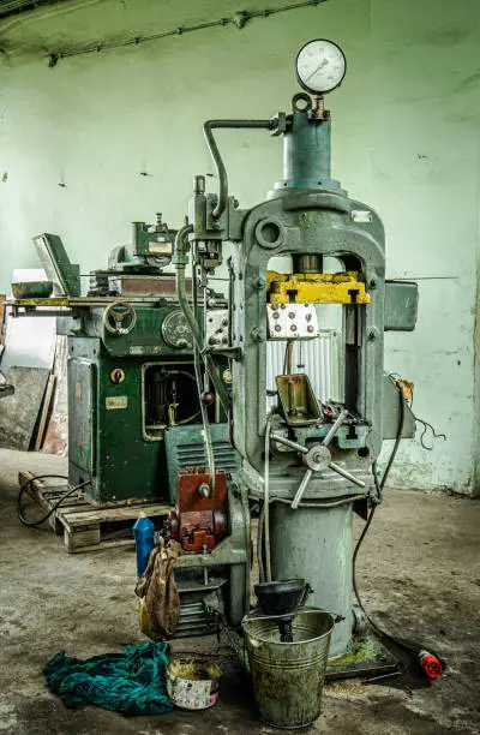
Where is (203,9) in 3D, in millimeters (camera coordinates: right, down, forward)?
(-260, -2541, 5172)

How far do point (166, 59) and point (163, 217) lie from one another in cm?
115

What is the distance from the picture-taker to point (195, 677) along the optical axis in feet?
7.57

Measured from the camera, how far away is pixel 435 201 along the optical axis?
443 centimetres

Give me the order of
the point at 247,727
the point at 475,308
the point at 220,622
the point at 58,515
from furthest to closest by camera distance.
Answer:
the point at 475,308 → the point at 58,515 → the point at 220,622 → the point at 247,727

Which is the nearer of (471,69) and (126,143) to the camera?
(471,69)

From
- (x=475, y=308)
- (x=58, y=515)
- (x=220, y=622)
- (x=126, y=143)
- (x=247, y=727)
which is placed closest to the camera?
(x=247, y=727)

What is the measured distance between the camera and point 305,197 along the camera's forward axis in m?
2.29

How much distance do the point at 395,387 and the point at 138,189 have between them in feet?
12.0

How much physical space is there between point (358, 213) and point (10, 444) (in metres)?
4.50

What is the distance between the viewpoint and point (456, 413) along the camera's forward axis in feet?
14.6

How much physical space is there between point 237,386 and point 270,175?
294 cm

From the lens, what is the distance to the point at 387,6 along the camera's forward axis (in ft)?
14.6

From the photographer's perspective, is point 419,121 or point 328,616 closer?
point 328,616

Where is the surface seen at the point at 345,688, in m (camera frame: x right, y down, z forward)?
(0.33, 1.02, 2.32)

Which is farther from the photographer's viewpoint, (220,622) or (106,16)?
(106,16)

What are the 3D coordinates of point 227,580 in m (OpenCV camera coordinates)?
(-0.04, 0.69, 2.37)

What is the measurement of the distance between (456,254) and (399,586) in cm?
215

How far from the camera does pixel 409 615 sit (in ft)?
9.39

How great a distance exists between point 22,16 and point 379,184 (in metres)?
3.63

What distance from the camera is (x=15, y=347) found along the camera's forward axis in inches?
251

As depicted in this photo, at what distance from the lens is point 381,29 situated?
4.48 m

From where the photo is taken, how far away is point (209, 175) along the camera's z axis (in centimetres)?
526
